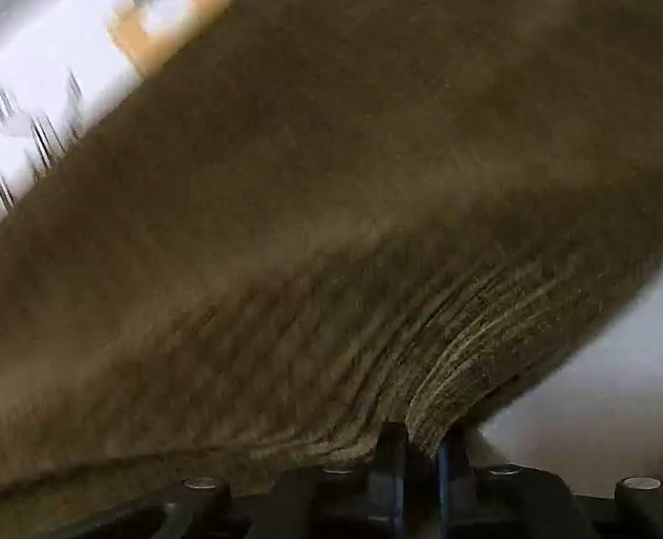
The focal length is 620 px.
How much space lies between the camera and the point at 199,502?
0.281 feet

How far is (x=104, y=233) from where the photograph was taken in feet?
0.68

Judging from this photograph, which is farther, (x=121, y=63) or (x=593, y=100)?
(x=121, y=63)

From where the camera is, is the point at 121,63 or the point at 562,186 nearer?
the point at 562,186

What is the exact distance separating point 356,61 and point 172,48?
0.09 metres

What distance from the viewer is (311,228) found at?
0.596 ft

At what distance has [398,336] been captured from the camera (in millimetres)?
153

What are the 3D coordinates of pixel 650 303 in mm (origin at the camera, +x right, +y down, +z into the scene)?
(88, 9, 160)

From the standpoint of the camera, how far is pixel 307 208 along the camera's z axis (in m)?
0.19

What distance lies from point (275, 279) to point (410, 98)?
78 mm

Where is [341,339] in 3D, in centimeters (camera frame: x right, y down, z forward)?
(0.3, 1.8, 16.0)

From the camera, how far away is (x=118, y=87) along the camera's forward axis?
0.26 m

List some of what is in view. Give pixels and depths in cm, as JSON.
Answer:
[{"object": "pants", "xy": [346, 183], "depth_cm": 19.0}]

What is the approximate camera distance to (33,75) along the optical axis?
29.0 cm

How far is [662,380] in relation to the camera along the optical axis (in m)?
0.15

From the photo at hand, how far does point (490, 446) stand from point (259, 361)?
0.205ft

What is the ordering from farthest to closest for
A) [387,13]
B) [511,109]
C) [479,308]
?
1. [387,13]
2. [511,109]
3. [479,308]

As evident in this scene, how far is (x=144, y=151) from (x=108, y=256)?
1.66 inches
